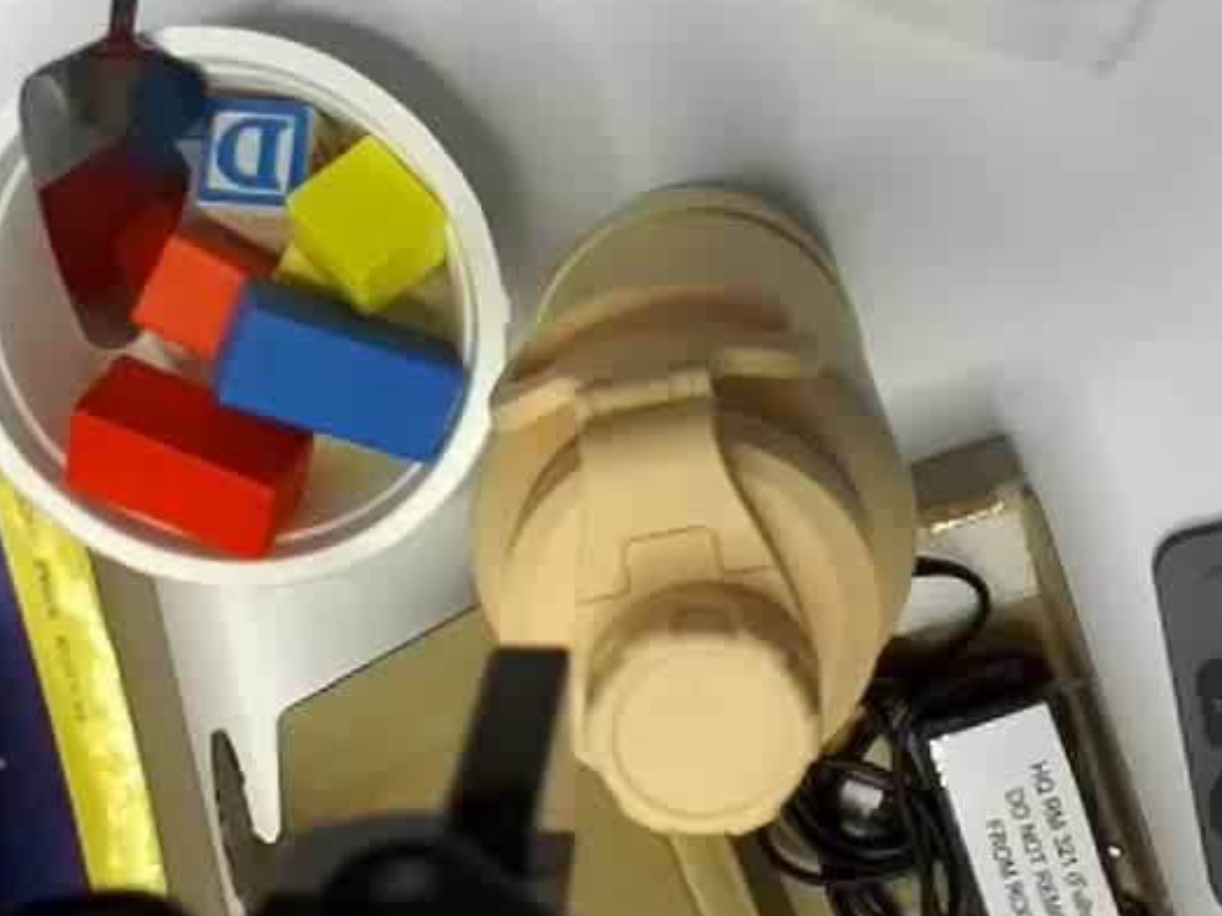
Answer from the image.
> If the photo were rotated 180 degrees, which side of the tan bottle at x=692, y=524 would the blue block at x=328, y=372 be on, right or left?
right
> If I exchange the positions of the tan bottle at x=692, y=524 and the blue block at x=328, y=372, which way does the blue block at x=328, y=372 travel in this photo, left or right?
right
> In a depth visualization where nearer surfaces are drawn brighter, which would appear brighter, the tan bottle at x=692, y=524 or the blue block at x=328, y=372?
the tan bottle
